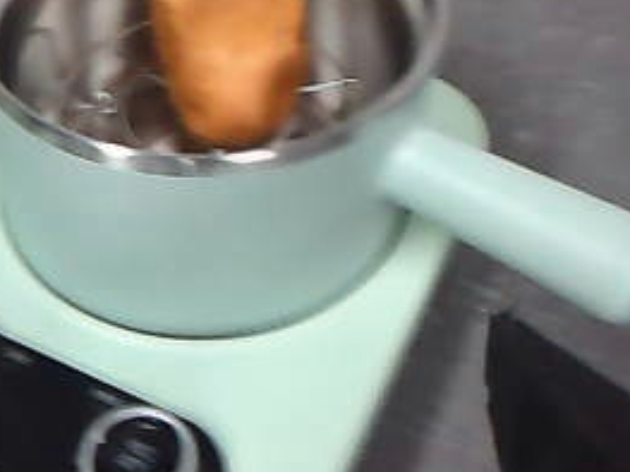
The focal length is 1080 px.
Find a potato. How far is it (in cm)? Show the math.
Pixel: (231, 27)
Edges: (153, 36), (306, 27)
Span in the image = √((306 − 153)² + (36 − 27)²) = 153 px
True span ≈ 5.3 cm
Depth = focal length × true span ÷ span in the image = 1080 × 5.3 ÷ 153 = 37.4 cm
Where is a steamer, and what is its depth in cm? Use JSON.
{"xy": [195, 183], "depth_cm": 30.1}
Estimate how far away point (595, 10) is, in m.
0.57
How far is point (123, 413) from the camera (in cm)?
31.6
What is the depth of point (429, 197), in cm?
32.7
